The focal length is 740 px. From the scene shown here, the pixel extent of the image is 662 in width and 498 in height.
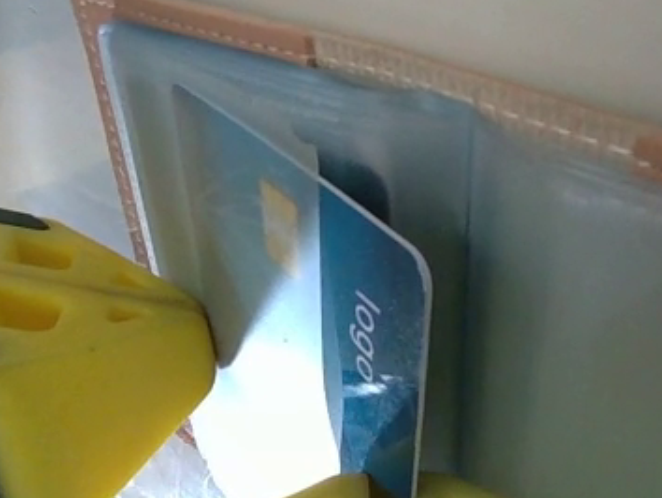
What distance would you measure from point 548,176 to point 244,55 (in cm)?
4.7

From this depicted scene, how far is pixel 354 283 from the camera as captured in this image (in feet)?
0.295

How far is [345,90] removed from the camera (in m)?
0.086

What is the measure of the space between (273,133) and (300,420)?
47 millimetres

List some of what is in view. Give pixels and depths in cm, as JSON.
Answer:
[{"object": "glossy blue credit card", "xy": [333, 326], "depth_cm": 9.7}]

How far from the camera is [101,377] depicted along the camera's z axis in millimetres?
105

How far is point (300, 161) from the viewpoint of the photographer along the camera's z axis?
0.093m

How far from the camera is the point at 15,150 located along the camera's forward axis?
0.687 feet

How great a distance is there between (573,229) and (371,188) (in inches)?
1.01

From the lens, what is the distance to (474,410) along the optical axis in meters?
0.096

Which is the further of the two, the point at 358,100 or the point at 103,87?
the point at 103,87

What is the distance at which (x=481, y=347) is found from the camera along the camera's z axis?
0.090m

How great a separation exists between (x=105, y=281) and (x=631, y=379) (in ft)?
0.264

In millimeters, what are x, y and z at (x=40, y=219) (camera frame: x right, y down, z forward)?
(-51, -5, 133)

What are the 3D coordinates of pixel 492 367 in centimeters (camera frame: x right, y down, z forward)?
(2.0, 1.5, 9.0)

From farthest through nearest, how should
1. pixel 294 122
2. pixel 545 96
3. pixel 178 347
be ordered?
pixel 178 347 → pixel 294 122 → pixel 545 96

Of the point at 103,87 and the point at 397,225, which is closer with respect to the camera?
the point at 397,225

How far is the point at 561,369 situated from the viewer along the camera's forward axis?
0.081 meters
